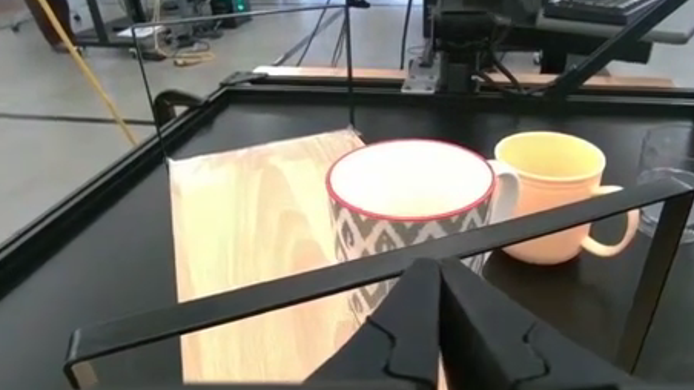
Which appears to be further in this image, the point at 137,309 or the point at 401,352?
the point at 137,309

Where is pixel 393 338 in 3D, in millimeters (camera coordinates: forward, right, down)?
(68, 7, 20)

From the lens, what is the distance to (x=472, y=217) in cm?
22.3

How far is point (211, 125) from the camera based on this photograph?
29.11 inches

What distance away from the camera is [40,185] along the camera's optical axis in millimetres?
2552

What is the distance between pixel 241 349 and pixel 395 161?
14.1 centimetres

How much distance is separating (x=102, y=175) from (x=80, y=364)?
0.511m

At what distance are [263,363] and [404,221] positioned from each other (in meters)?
0.129

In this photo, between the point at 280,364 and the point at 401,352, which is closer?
the point at 401,352

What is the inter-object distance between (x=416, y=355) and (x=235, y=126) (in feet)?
2.276

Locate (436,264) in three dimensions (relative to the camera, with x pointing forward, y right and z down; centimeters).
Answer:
(9.9, 1.8, 1.4)

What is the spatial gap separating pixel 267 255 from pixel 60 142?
3108mm

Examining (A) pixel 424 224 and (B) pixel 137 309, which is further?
(B) pixel 137 309

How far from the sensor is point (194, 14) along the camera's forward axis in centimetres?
492.3

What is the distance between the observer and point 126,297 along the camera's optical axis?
0.423 metres

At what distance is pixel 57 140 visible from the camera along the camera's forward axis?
3.024 meters

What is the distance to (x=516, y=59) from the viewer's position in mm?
1004

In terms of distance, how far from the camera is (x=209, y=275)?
1.170 ft

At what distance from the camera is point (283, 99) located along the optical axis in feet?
2.659

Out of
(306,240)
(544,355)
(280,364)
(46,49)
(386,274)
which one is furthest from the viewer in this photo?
(46,49)

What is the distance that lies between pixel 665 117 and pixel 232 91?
2.158 feet

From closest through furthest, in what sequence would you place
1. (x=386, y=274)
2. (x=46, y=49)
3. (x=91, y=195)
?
(x=386, y=274), (x=91, y=195), (x=46, y=49)

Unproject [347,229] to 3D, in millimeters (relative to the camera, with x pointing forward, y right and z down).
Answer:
(236, 1, 16)
